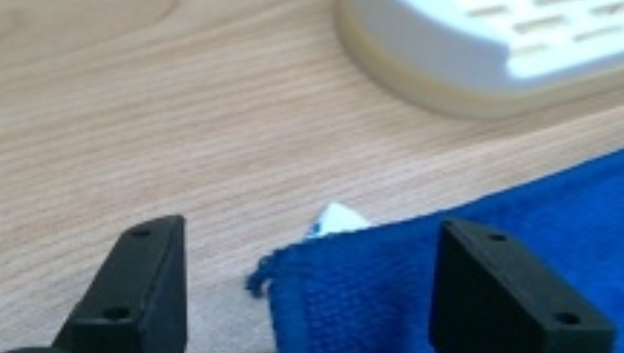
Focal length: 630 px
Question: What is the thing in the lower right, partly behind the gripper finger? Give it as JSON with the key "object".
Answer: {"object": "blue cloth"}

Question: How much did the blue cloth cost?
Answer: The photo can't tell me what the blue cloth cost.

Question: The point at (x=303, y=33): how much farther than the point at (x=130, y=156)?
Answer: Approx. 4.3 centimeters.

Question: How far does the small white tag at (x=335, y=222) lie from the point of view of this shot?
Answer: Approx. 13.9 centimeters.

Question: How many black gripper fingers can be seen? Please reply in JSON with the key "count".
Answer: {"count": 2}

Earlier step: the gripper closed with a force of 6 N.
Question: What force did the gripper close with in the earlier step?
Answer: It closed with a force of 6 N.

